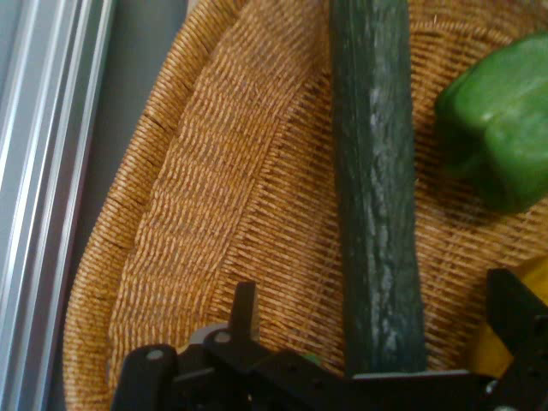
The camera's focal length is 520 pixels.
- In terms of distance from the camera, does the spot at pixel (386, 166) exceed the spot at pixel (267, 146)?
= no
- Which of these two is further from the camera: the spot at pixel (440, 309), the spot at pixel (28, 106)?
= spot at pixel (28, 106)
- Can you tell me whether the spot at pixel (70, 157) or the spot at pixel (467, 286) is closer to the camera?
= spot at pixel (467, 286)
- Please report the distance between the lens and the spot at pixel (182, 329). [cm]
= 28.9
- Estimate the true distance between the spot at pixel (386, 166) and the spot at pixel (267, 146). [cm]
= 11.8
